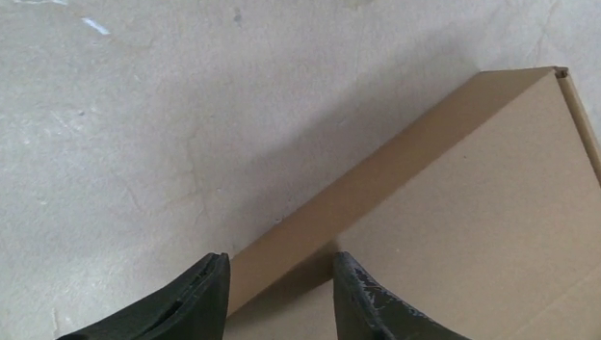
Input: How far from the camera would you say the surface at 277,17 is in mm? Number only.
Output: 173
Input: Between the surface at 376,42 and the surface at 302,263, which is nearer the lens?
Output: surface at 302,263
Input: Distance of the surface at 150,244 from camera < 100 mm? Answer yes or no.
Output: no
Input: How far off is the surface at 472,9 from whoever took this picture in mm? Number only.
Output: 193
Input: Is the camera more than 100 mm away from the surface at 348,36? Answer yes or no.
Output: yes
